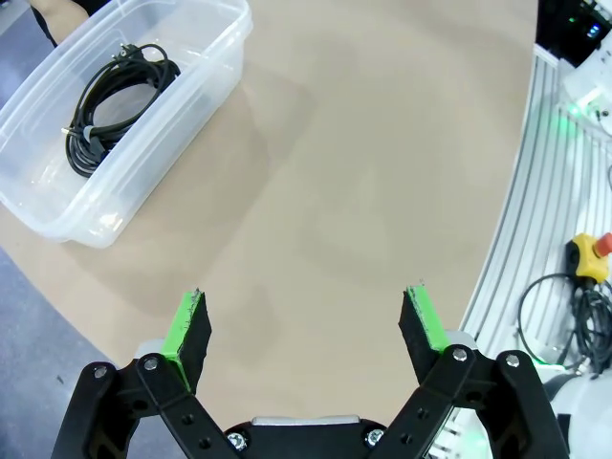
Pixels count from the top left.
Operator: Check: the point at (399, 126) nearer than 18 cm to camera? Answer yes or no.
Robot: No.
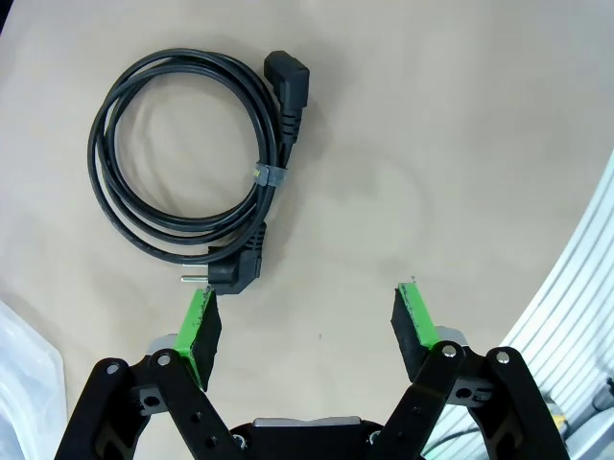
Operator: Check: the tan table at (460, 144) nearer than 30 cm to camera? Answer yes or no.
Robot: Yes.
